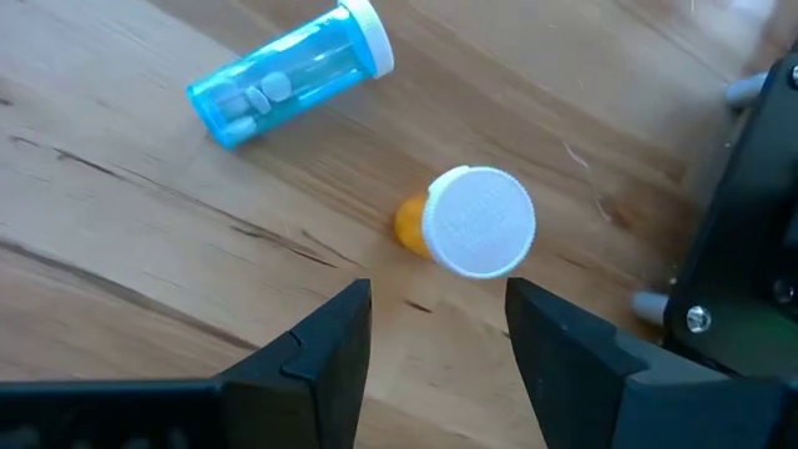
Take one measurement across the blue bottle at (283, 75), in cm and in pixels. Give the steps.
Physical size ≈ 6.4 cm
Edge pixels: (199, 118), (383, 26)
Size in pixels = sqrt((383 - 199)^2 + (118 - 26)^2) = 206 px
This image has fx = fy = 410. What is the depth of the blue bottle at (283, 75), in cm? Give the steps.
Distance from the camera = focal length * physical size / size in pixels = 410 * 6.4 / 206 = 12.7 cm
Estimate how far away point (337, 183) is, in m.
0.148
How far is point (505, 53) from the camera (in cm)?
16.1
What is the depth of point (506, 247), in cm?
9.7
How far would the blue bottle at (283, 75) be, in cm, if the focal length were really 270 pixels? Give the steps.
Distance from the camera = focal length * physical size / size in pixels = 270 * 6.4 / 206 = 8.4 cm
